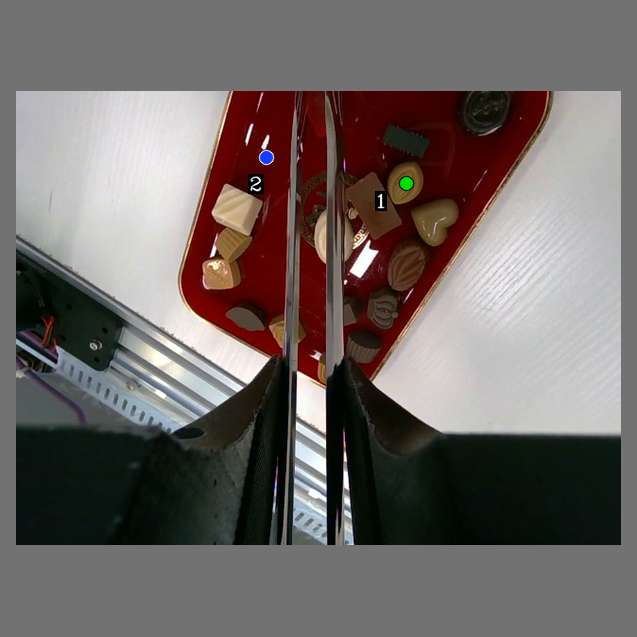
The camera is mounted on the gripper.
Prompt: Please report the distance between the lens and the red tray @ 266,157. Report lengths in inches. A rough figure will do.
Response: I'd say 10 inches.

